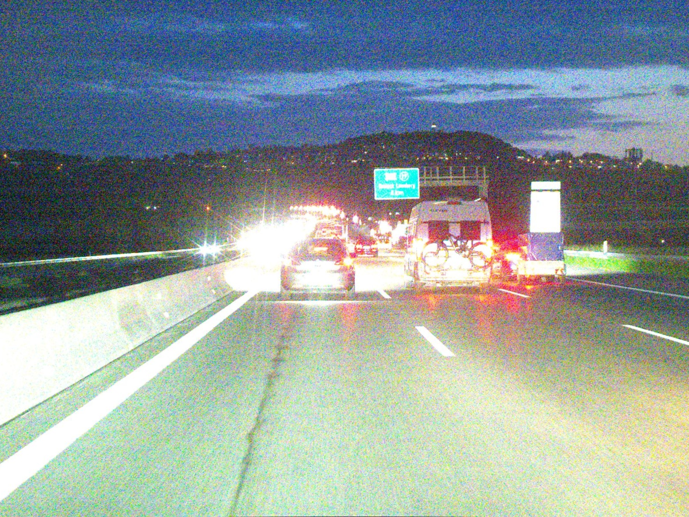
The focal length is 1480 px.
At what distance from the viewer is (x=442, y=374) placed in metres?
16.1

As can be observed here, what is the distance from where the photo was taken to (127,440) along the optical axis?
10905mm

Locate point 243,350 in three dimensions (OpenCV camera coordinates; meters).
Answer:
(-1.33, 1.19, 19.31)

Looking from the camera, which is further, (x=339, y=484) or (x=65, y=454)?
(x=65, y=454)

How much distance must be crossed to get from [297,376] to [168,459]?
19.3 feet

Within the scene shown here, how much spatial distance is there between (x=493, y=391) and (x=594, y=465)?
177 inches

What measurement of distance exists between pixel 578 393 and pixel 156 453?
5395 mm

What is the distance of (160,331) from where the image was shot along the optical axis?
70.6 feet

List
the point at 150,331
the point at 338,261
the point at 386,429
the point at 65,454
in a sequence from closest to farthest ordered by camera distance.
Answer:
the point at 65,454
the point at 386,429
the point at 150,331
the point at 338,261

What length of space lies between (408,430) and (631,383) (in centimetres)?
446

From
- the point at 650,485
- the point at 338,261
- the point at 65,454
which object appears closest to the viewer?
the point at 650,485

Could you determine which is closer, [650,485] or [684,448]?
[650,485]

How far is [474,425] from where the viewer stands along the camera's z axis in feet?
38.9

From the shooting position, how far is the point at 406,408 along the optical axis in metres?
13.0

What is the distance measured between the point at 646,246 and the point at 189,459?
58.4 meters

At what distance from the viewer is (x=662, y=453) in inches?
406

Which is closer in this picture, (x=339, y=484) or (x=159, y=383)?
(x=339, y=484)

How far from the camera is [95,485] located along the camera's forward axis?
8.93 meters

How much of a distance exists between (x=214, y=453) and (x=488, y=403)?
3911mm

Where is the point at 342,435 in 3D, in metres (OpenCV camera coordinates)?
(-0.01, 1.35, 11.32)

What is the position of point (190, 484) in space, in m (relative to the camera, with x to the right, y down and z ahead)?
(-0.93, 1.37, 8.97)

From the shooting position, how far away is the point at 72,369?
1459cm

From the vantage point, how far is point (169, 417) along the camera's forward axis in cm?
1230
